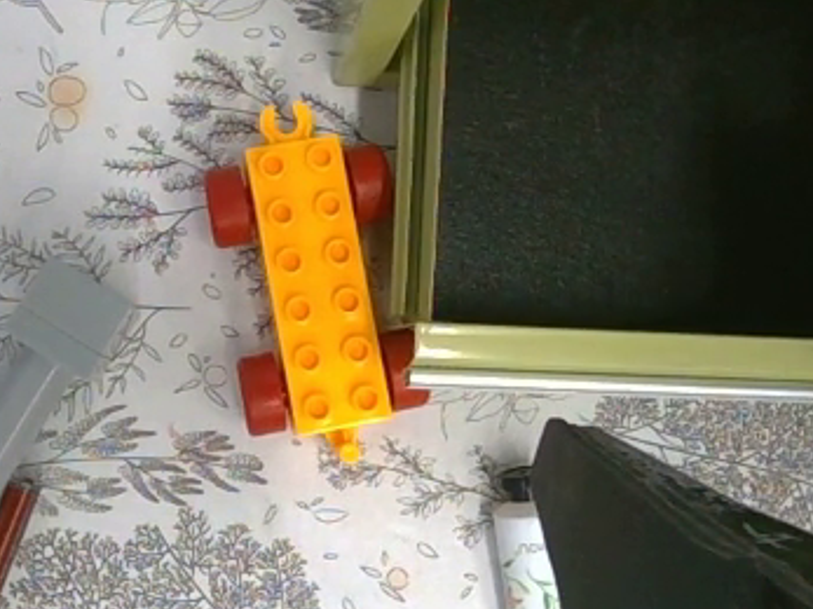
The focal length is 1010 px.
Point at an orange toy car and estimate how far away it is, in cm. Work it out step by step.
Location: (317, 284)
Opposite edges: (289, 131), (345, 461)
Span in pixels = sqrt((345 - 289)**2 + (461 - 131)**2) = 335 px
Real span ~ 10.8 cm
Depth = focal length * real span / span in pixels = 1010 * 10.8 / 335 = 32.6 cm
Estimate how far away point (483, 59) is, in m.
0.34
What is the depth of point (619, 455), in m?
0.12
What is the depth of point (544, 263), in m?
0.34
